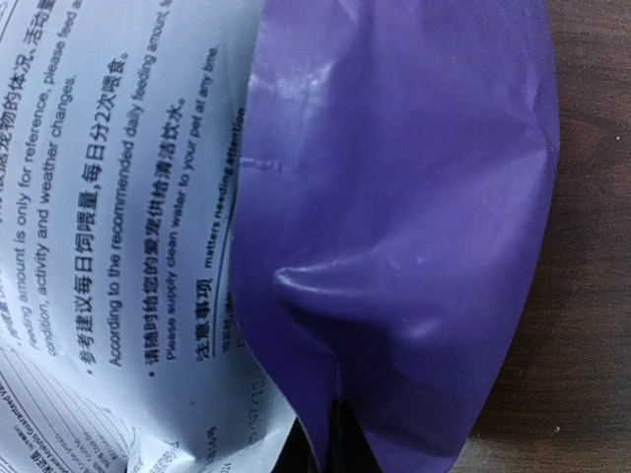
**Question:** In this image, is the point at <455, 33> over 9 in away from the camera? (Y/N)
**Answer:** N

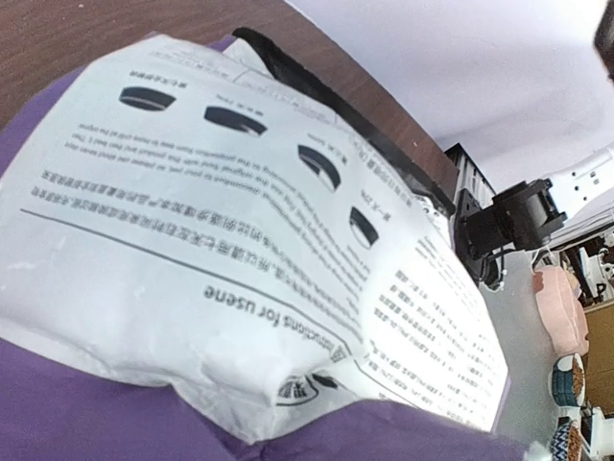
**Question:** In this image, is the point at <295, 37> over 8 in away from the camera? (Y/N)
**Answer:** Y

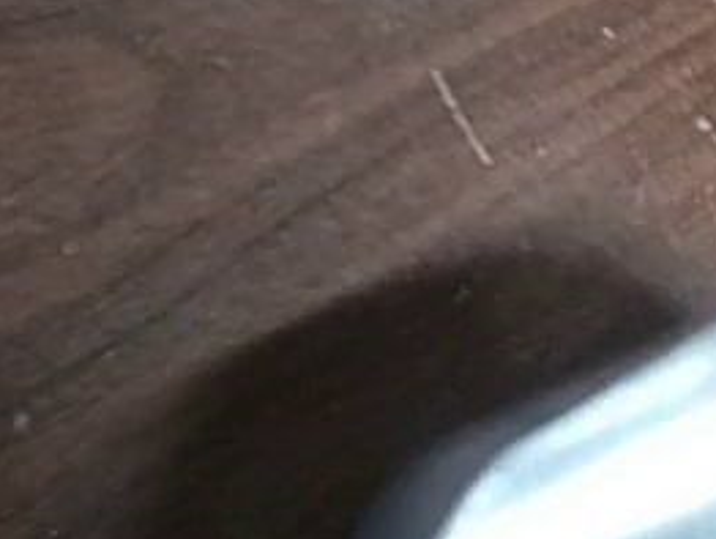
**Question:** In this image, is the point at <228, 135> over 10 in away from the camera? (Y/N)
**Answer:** N

